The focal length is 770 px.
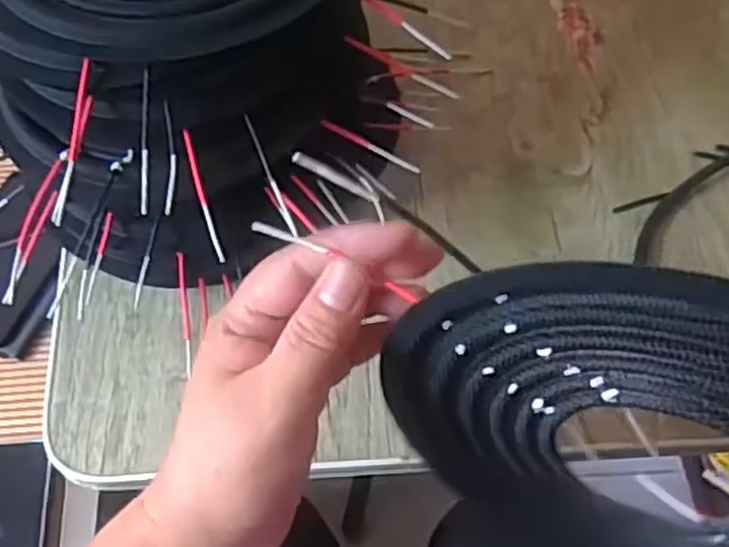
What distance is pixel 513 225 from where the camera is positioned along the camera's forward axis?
1.454 ft

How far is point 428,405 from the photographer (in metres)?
0.278

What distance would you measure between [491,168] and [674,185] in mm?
99

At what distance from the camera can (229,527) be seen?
25.1cm

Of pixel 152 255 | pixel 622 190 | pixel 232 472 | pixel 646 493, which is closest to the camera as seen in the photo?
pixel 232 472

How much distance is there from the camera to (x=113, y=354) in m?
0.395

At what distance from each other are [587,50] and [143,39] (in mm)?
311

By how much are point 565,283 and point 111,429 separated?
0.833 ft

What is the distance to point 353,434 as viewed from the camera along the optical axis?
0.378 m

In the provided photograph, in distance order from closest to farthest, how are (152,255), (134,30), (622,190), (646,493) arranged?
(646,493) → (134,30) → (152,255) → (622,190)

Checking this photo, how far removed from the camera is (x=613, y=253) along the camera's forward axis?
1.425 feet

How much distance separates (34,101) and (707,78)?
0.395 m

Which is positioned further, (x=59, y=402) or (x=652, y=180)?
(x=652, y=180)

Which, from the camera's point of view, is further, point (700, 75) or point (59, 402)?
point (700, 75)

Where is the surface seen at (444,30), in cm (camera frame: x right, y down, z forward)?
(5.0, -15.7, 51.2)

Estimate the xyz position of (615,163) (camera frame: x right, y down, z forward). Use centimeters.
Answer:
(14.2, -6.3, 46.6)

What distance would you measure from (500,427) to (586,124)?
10.57 inches

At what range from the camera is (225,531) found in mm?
251

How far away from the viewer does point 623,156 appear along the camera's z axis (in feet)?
1.536

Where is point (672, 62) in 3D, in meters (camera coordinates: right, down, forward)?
(0.188, -0.131, 0.506)

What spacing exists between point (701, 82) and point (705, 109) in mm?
21

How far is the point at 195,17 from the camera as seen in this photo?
0.312 m
